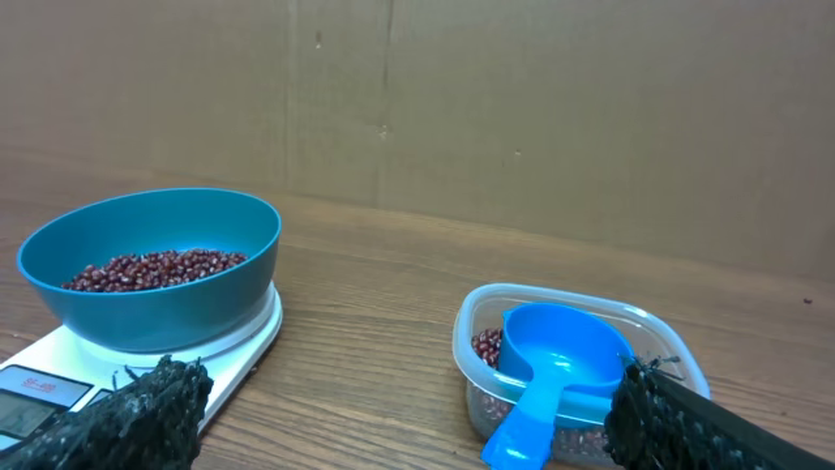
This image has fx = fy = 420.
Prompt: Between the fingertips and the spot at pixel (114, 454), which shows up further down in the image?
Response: In the image, the spot at pixel (114, 454) appears further down.

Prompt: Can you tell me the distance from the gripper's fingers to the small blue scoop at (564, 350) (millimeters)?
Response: It's 261 millimeters.

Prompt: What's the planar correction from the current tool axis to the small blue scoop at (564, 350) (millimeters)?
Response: Go 114 millimeters to the right and 144 millimeters down.

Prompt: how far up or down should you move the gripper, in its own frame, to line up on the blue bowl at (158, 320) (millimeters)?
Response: The TCP, moving up or down in gripper coordinates to center on the blue bowl at (158, 320), needs to go 86 millimeters down.

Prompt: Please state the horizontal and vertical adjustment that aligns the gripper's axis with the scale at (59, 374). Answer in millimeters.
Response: The in-plane displacement from the gripper axis to the scale at (59, 374) amounts to 244 millimeters to the left and 136 millimeters down.

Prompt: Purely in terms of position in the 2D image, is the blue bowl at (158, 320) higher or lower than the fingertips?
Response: In the 2D image, the blue bowl at (158, 320) appears higher than the fingertips.

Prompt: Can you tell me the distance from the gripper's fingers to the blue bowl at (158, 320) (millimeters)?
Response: It's 230 millimeters.

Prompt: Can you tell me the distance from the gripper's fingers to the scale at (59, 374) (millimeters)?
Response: It's 316 millimeters.

